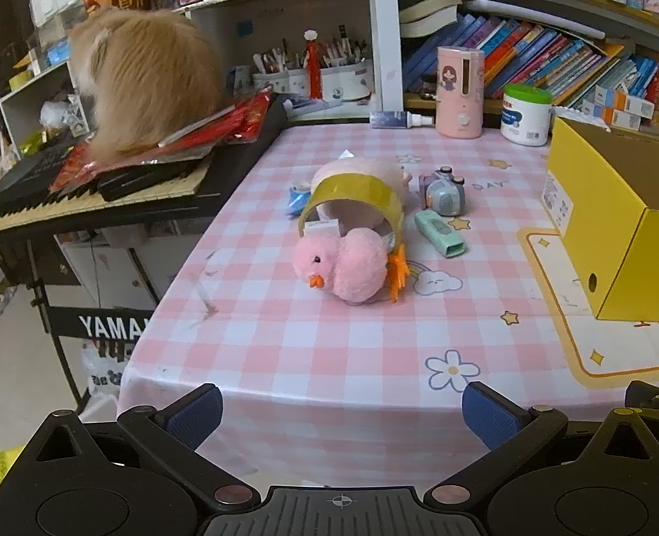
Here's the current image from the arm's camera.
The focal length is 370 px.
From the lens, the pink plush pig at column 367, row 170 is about 361 millimetres away.
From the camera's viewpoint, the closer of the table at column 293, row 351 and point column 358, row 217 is the table at column 293, row 351.
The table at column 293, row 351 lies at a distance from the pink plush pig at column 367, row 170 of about 191 millimetres.
